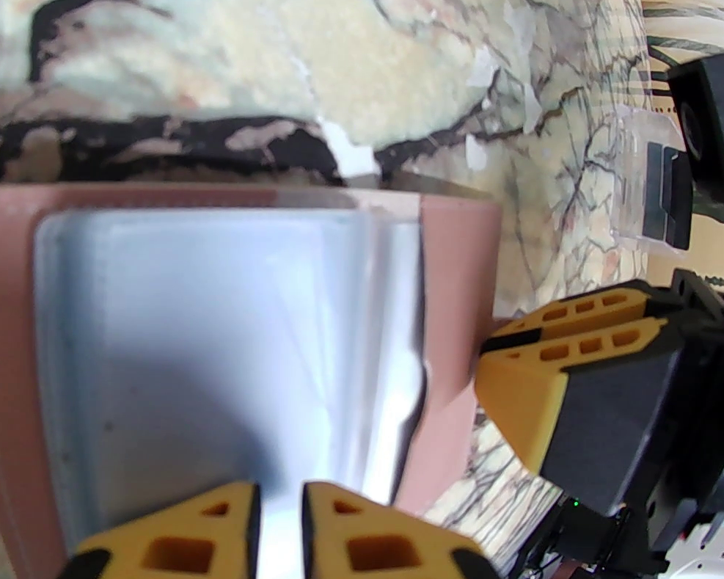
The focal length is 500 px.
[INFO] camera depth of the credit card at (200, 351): 75 mm
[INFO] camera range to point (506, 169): 170 mm
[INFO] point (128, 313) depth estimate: 64 mm
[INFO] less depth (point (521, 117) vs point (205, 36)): point (205, 36)
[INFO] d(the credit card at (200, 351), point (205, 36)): 55 mm
